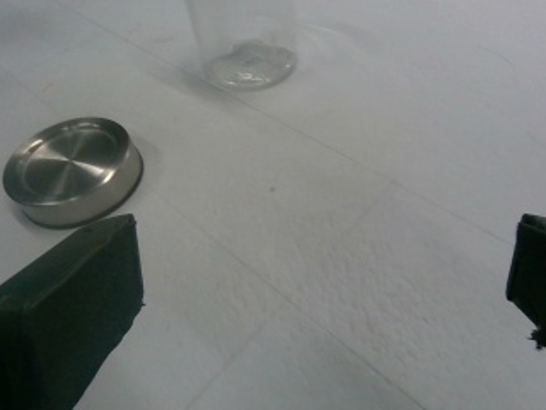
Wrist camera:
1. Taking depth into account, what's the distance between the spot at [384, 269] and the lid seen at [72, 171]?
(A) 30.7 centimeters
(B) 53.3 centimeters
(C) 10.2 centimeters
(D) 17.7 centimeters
D
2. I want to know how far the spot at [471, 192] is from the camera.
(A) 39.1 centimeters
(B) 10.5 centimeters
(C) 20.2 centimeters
C
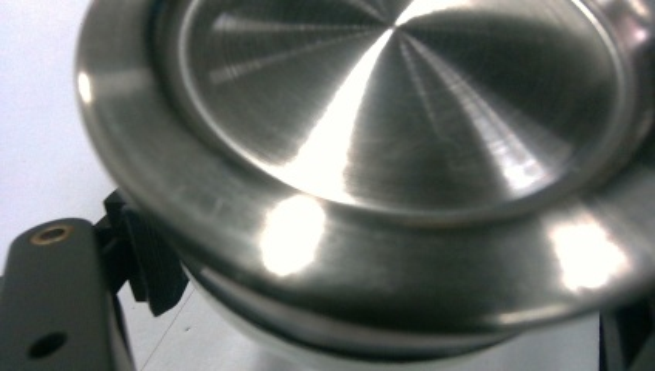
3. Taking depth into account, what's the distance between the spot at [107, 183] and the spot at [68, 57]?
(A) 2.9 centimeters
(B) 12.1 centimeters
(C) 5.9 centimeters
B
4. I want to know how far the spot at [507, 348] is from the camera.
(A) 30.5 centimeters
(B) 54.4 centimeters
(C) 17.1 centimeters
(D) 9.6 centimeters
C
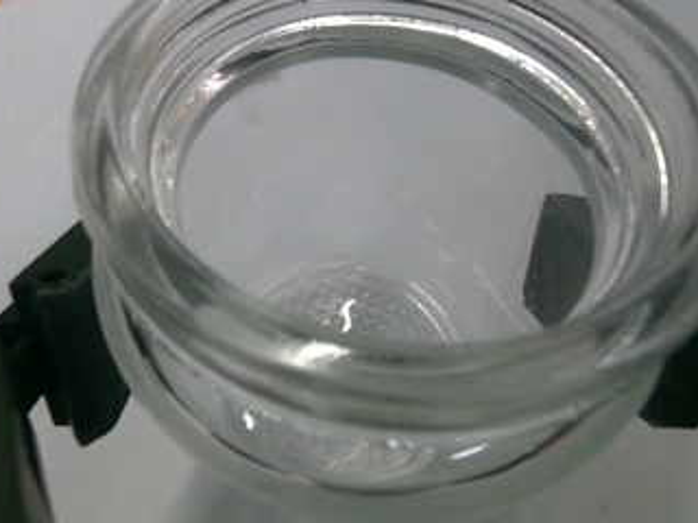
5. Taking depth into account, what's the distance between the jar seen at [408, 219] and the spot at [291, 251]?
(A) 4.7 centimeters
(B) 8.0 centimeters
A
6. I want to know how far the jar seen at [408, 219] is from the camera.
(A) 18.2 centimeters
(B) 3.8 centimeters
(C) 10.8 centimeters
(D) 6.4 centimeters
A
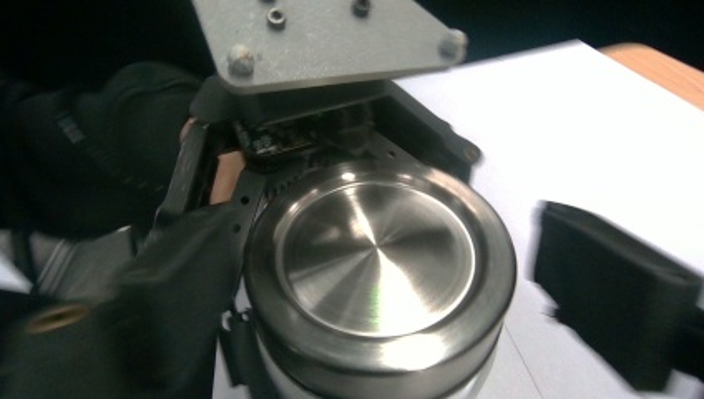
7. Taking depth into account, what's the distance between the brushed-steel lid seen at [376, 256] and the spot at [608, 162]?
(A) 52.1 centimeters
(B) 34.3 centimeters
B
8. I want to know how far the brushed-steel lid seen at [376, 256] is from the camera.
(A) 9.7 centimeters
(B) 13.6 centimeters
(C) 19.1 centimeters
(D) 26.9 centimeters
A
